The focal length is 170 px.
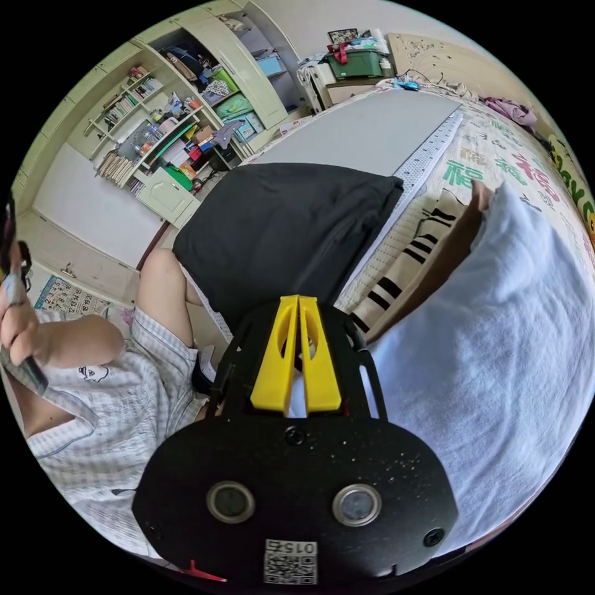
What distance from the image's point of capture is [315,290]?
1.163ft

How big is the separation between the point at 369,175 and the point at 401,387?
0.48 metres

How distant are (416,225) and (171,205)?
131.77 inches

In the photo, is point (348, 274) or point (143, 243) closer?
point (348, 274)

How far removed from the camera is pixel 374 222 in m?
0.34

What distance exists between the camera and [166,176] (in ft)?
6.25

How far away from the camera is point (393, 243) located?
13.69 inches

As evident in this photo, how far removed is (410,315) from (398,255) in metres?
0.18

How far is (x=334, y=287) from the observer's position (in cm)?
35.2

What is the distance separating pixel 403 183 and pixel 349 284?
1.092 ft

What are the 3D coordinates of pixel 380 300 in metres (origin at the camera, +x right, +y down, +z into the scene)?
(0.169, -0.003, 0.315)

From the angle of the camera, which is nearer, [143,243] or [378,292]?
[378,292]

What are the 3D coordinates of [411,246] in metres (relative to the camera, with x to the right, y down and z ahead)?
(0.249, -0.117, 0.310)

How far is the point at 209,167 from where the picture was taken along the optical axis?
2556mm

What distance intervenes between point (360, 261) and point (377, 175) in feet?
0.85

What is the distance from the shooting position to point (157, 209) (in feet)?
6.91

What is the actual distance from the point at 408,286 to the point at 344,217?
0.20 m

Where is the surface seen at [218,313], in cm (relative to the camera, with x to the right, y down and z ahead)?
(-21.5, 3.1, 47.0)

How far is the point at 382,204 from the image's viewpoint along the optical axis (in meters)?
0.35

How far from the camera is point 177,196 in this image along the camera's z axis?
2223 mm
